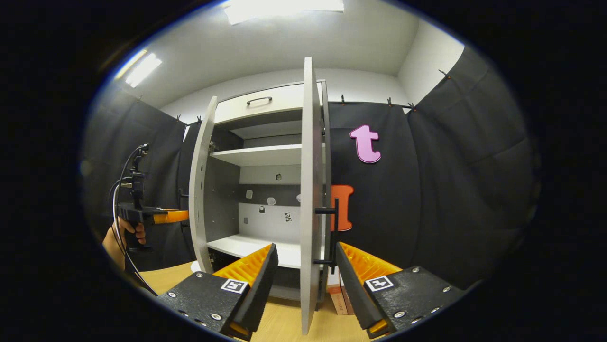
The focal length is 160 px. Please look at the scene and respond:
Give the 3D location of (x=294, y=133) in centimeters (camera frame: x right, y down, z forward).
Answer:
(-5.7, -25.8, 80.6)

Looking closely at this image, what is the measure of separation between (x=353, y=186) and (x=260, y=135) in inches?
25.79

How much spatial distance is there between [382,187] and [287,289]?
85.8cm

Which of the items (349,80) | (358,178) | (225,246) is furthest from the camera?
(349,80)

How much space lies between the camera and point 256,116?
21.90 inches

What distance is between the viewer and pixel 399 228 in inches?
30.11

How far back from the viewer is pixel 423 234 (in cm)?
67.7

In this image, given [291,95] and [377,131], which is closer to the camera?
[291,95]

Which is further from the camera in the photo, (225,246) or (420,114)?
(420,114)

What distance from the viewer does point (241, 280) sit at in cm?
7.5

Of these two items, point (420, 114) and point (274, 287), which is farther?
point (420, 114)

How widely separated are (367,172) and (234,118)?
2.653ft

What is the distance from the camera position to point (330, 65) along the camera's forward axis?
1.722 meters

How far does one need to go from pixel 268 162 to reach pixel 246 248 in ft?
1.587

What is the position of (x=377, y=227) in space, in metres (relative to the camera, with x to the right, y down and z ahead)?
(0.449, 0.368, 0.804)

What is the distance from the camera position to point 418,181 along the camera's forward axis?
78.9 centimetres

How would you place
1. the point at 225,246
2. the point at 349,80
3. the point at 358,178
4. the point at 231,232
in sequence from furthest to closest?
the point at 349,80 → the point at 358,178 → the point at 231,232 → the point at 225,246

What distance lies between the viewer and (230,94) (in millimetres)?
1829

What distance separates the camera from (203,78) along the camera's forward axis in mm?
1639

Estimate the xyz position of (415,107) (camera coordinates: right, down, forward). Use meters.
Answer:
(0.867, -0.596, 0.845)

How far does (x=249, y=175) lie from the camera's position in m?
0.840

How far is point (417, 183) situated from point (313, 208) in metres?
0.933

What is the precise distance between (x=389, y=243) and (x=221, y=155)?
1088 mm
